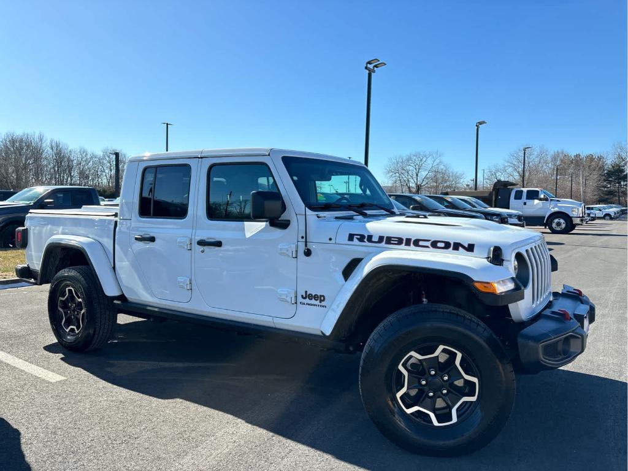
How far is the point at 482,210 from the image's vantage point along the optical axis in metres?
15.1

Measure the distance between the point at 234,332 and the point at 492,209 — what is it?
14508 millimetres

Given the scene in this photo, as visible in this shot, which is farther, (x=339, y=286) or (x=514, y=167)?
(x=514, y=167)

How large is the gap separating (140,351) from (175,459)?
7.40ft

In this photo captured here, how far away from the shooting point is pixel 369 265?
3039 millimetres

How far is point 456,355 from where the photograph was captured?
9.53 feet

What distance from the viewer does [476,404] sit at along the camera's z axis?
2.85 m

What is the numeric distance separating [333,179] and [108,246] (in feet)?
7.34

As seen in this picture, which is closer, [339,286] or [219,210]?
[339,286]

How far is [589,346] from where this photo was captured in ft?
16.5

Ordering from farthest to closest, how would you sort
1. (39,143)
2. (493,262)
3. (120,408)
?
(39,143) → (120,408) → (493,262)

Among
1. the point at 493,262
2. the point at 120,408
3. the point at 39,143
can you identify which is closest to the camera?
the point at 493,262

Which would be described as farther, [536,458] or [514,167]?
[514,167]

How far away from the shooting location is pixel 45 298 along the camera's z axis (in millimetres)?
7273

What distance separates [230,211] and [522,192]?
21.1 meters

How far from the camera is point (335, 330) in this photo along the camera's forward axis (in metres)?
3.22

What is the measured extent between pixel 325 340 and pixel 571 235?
2131cm

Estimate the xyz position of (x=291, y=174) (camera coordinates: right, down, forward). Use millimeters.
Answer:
(-170, -464, 3654)

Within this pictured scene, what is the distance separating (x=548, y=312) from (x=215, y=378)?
8.77 feet

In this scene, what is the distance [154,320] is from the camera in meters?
4.60

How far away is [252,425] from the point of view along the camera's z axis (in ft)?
10.7

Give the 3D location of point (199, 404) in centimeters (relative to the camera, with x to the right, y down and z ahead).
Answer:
(-86, 126, 359)

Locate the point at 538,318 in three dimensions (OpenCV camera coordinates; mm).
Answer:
(1479, 548, 3168)
